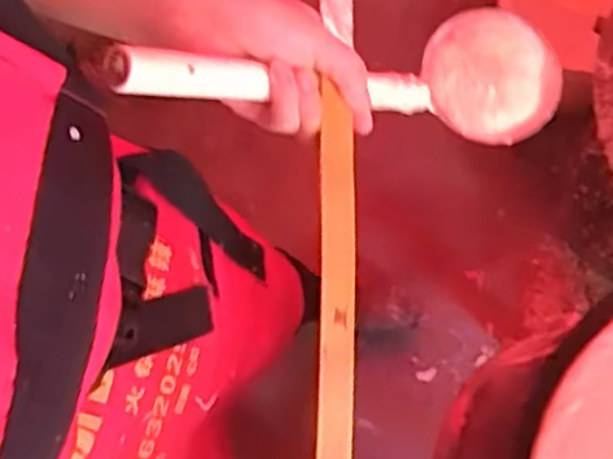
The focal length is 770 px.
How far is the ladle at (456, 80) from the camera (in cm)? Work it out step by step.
Opposite edges: (115, 47), (558, 106)
Actual size ≈ 26.0 cm
Size in pixels = sqrt((558 - 115)^2 + (106 - 47)^2) = 447 px
Depth = focal length * actual size / size in pixels = 770 * 26.0 / 447 = 44.8 cm
